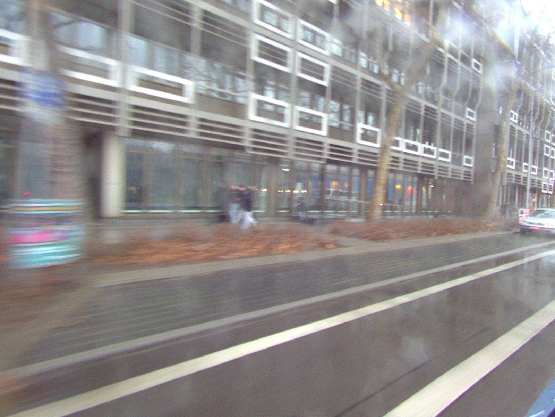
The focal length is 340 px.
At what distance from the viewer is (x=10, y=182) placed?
13.4 metres

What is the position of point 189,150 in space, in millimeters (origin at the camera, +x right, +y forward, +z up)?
(-3822, 15137, 2438)

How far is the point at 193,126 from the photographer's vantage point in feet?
43.7

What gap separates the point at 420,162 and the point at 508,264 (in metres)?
16.8

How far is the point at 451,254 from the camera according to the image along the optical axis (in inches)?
392

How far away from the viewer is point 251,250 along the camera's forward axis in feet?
28.3

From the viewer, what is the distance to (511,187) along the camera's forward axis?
3284 cm

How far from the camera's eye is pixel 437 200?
33215 millimetres

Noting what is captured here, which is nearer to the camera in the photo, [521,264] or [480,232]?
[521,264]

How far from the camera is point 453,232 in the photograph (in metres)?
15.2

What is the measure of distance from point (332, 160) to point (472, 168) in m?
17.6

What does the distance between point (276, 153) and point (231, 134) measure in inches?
103

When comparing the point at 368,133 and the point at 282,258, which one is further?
the point at 368,133

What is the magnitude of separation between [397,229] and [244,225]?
5.69m

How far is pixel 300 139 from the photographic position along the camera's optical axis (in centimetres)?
1807

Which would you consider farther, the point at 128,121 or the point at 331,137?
the point at 331,137

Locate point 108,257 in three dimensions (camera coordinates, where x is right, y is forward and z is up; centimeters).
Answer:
(-317, 663, -89)

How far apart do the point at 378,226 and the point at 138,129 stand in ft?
31.4

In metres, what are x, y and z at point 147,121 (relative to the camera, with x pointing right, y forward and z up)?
(-4.49, 12.14, 2.91)

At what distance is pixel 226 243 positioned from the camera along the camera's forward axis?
8.60 metres

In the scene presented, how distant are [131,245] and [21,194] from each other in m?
9.02

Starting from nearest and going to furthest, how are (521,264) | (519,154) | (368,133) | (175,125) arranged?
(521,264) → (175,125) → (368,133) → (519,154)

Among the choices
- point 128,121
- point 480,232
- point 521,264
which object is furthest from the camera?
point 480,232
